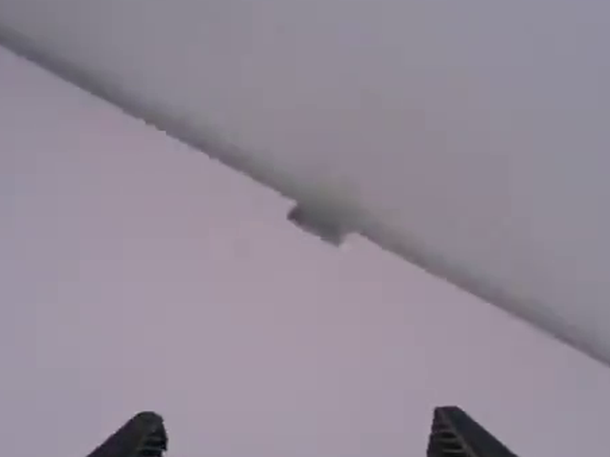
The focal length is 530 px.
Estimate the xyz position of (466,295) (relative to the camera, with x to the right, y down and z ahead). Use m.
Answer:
(0.166, 0.070, 0.545)

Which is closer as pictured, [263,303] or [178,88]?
[263,303]

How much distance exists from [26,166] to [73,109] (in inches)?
4.42

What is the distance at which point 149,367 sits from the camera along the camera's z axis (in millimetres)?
434

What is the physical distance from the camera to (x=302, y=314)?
49.5cm

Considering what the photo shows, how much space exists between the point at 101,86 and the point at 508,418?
60.8cm

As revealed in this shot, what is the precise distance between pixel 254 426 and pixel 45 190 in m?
0.33

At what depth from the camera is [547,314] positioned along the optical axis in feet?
1.76

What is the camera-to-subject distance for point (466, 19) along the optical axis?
0.42 m

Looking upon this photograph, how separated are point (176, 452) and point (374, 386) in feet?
0.57

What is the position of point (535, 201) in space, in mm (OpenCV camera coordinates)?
(206, -24, 477)

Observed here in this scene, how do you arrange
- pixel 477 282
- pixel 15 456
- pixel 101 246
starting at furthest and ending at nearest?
1. pixel 477 282
2. pixel 101 246
3. pixel 15 456

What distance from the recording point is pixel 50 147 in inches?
23.30

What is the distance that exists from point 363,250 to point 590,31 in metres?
0.28

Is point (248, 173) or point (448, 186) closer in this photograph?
point (448, 186)

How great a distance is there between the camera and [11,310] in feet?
1.47

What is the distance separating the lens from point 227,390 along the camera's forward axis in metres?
0.43

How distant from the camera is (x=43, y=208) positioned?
20.90 inches

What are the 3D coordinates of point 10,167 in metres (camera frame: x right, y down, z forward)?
(-0.316, -0.065, 0.561)

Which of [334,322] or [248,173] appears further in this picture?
[248,173]

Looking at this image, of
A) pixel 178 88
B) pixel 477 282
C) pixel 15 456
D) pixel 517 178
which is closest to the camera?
pixel 15 456

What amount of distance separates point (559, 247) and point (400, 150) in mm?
173

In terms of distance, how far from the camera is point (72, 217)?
0.53 m
